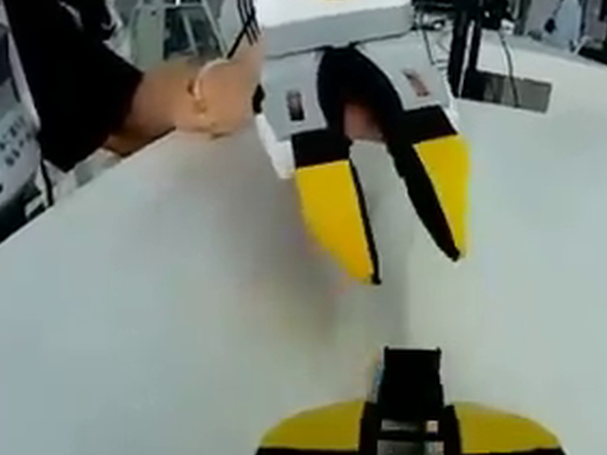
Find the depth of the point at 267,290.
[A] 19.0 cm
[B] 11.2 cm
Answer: [A]
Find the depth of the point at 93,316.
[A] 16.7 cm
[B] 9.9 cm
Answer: [A]
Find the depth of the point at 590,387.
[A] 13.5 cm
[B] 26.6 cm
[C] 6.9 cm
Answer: [A]
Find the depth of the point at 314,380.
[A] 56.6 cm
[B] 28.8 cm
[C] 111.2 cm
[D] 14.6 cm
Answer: [D]
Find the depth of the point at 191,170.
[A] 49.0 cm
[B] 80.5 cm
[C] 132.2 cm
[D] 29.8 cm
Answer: [D]
